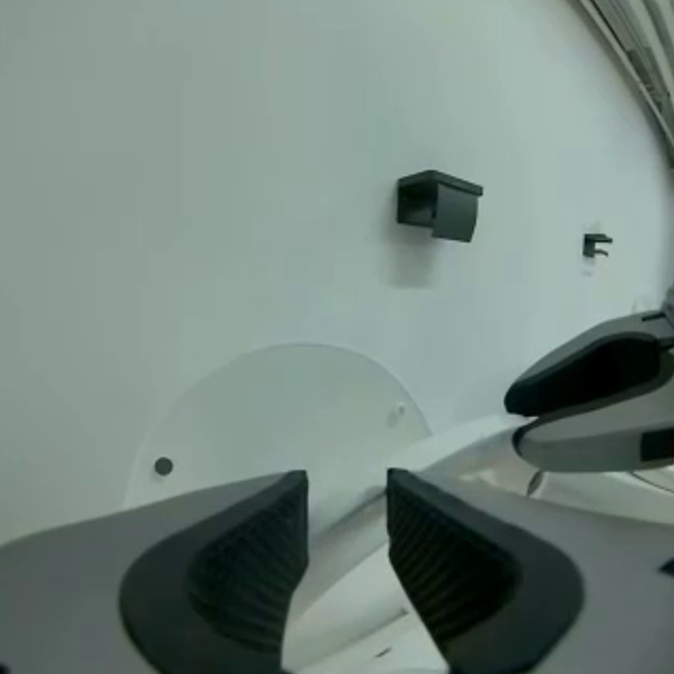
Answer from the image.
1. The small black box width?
~11.7 cm
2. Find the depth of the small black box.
~60.3 cm
